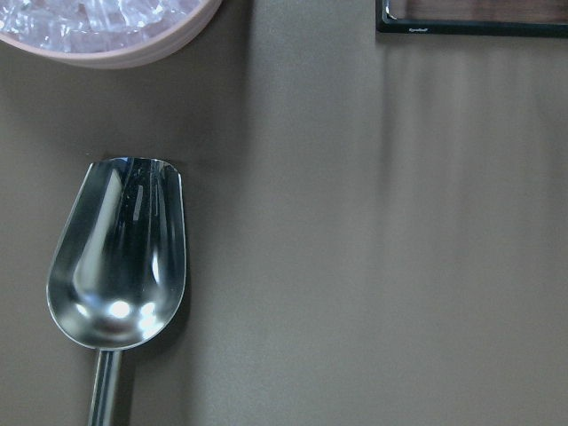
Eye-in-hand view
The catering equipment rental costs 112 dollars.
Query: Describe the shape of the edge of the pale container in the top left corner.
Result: Curved and rounded
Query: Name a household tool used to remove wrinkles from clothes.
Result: An iron
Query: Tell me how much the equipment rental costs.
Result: The equipment rental costs 112 dollars.
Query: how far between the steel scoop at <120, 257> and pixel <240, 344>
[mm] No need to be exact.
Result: 119
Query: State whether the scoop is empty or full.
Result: Empty
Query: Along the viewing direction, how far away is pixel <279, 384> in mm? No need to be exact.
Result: 339
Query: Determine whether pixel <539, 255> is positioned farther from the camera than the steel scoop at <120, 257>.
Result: Yes.
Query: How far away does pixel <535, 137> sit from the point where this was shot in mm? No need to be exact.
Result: 357
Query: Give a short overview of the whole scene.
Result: A shiny metal scoop lies on a plain grey-brown surface at the left. Above it, part of a pale round container holding clear, ice-like pieces is visible, and the corner of a dark-framed object shows at the top right.
